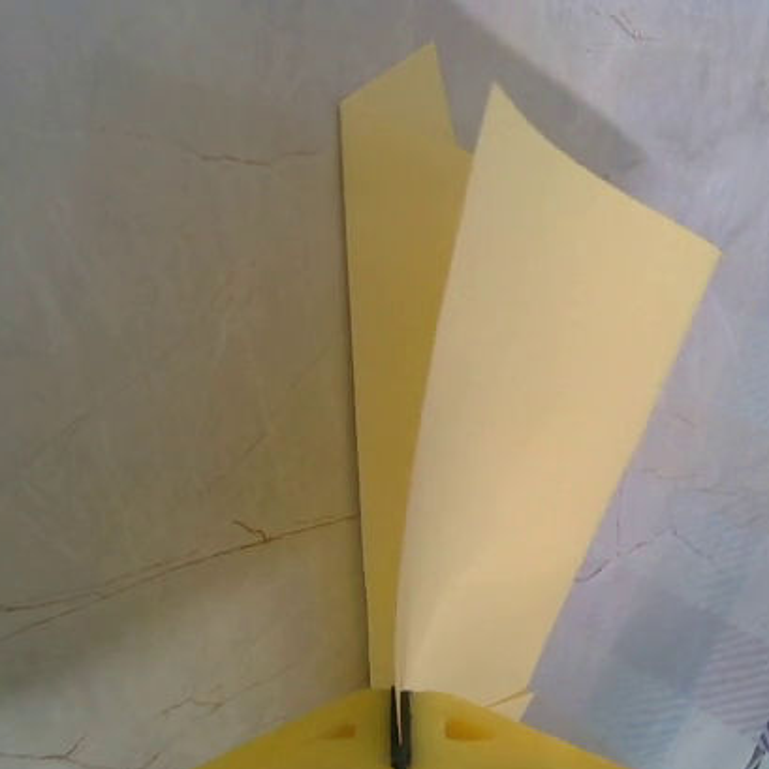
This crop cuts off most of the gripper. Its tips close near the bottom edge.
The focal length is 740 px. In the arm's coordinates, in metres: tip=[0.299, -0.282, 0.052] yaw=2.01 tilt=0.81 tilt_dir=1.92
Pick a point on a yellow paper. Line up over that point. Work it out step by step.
Yellow paper: pixel (403, 160)
Where the gripper would land: (241, 610)
Error right in the image ≈ 0.030 m
Error up in the image ≈ 0.062 m
Image right, in the arm's axes = (cos(yaw), sin(yaw)) = (cos(2.01), sin(2.01)) = (-0.425, 0.905)
Image up, in the arm's axes = (-sin(yaw), cos(yaw)) = (-0.905, -0.425)
Move = error right · image right + error up · image up = 0.030 · (-0.425, 0.905) + 0.062 · (-0.905, -0.425) = (-0.069, 0.001) m
Target = tip + move = (0.299, -0.282) + (-0.069, 0.001) = (0.230, -0.281) m
Length of the move = √((-0.069)² + 0.001²) = 0.069 m
Lined up already (within 0.02 m)? 0.069 ≥ 0.02, so no
